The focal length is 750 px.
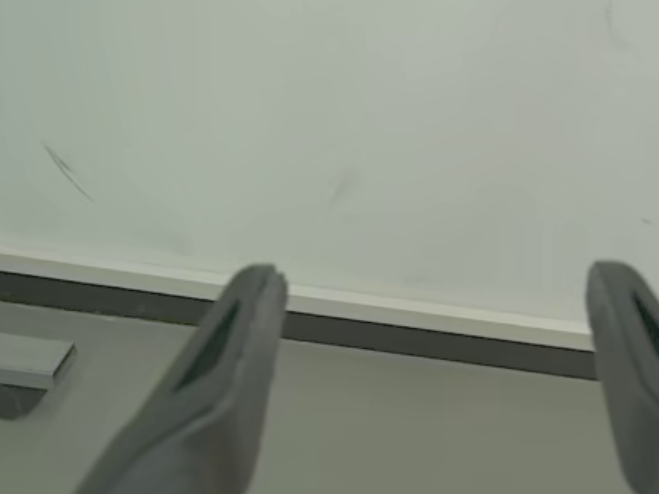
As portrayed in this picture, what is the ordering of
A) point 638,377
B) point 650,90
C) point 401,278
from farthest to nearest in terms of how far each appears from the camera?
1. point 401,278
2. point 650,90
3. point 638,377

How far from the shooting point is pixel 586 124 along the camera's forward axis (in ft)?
1.95

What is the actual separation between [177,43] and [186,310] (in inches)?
11.27

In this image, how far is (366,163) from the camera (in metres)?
0.66

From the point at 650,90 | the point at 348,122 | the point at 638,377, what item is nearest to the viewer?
the point at 638,377

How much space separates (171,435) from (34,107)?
2.222ft

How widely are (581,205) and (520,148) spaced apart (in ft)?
0.26

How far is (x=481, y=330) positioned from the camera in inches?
28.74

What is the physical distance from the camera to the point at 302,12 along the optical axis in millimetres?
590

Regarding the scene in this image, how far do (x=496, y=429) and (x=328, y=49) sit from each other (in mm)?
383

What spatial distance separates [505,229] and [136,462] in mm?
621

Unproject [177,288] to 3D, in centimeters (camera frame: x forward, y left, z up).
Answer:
(77.1, 14.9, -4.1)

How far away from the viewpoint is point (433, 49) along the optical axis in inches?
23.02

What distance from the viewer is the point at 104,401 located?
2.380ft

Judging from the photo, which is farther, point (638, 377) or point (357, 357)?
point (357, 357)

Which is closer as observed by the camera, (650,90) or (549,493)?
(650,90)

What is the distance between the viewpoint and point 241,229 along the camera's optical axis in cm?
72.9

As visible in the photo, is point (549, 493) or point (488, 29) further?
point (549, 493)

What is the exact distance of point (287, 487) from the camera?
65.1 centimetres

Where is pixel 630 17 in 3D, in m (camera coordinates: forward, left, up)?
(0.537, -0.230, 0.175)

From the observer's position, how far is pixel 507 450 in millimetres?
680

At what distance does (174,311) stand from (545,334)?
380 mm

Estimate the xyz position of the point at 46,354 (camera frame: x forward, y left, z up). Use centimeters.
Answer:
(66.6, 23.8, -9.1)
